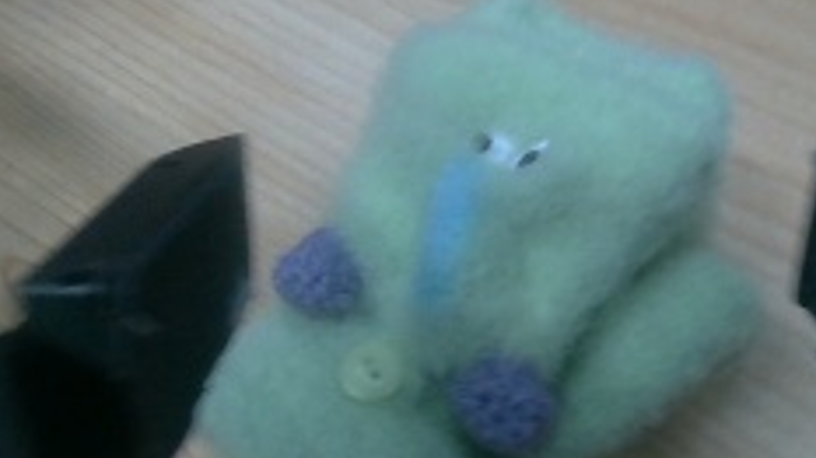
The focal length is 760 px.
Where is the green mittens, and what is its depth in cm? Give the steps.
Location: (530, 242)
Edges: (328, 219), (668, 407)
Span in the image = √((668 − 328)² + (407 − 219)²) = 389 px
True span ≈ 7.2 cm
Depth = focal length × true span / span in the image = 760 × 7.2 / 389 = 14.1 cm
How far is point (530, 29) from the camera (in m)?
0.156
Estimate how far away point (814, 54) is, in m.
0.204
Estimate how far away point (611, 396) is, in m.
0.136
